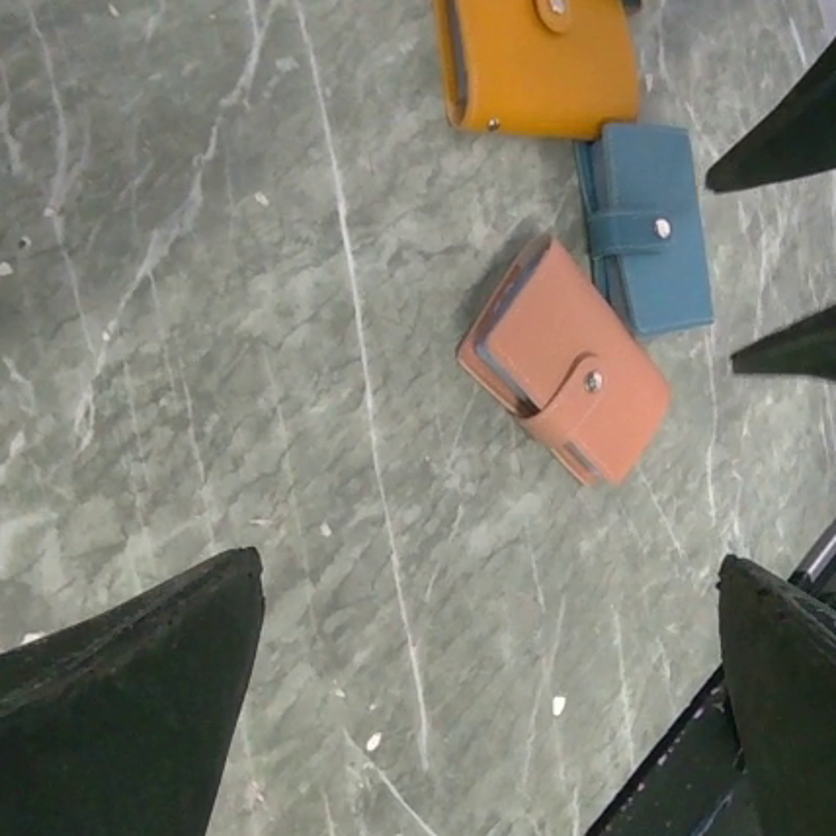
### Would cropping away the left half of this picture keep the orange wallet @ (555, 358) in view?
yes

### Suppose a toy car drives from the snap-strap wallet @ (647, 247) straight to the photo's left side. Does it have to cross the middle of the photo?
yes

